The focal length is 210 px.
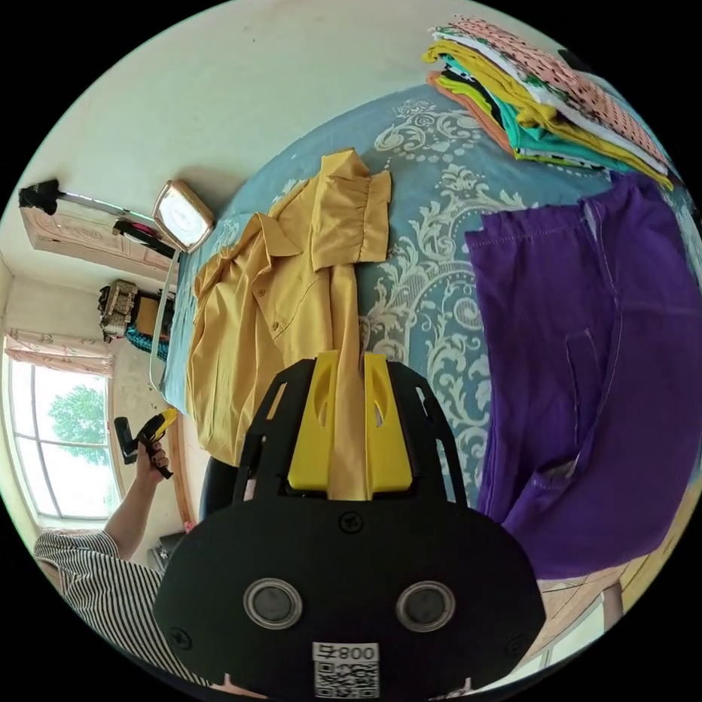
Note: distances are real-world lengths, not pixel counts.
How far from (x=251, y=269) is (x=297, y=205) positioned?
7.77 inches

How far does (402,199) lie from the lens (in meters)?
0.299

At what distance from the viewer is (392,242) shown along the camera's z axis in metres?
0.301

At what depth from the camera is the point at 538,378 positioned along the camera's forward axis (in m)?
0.160

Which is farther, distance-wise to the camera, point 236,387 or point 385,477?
point 236,387

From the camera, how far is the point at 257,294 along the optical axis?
45.9 cm

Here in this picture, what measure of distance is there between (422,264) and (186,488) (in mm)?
4187

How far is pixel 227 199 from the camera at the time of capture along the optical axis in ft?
2.788

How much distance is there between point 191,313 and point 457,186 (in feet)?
3.513

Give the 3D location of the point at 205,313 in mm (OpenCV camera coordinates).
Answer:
(-480, -128, 592)

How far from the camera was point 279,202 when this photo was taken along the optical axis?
0.489 metres

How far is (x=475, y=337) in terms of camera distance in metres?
0.221

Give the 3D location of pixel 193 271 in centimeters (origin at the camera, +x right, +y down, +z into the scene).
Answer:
(-86.1, -44.7, 92.4)

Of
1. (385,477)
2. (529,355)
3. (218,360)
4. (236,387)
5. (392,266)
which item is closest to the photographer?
(385,477)

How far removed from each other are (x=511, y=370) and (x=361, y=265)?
0.854ft

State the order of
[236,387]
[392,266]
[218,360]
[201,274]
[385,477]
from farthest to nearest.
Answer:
[201,274], [218,360], [236,387], [392,266], [385,477]

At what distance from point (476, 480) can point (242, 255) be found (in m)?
0.750

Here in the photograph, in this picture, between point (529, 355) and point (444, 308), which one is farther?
point (444, 308)

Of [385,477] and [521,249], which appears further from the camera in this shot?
[521,249]

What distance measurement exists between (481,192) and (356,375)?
13.13 inches

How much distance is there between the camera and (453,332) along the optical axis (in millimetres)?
236

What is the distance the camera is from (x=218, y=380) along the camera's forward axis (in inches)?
21.04

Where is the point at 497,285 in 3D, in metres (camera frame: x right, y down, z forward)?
(0.163, -0.075, 0.196)
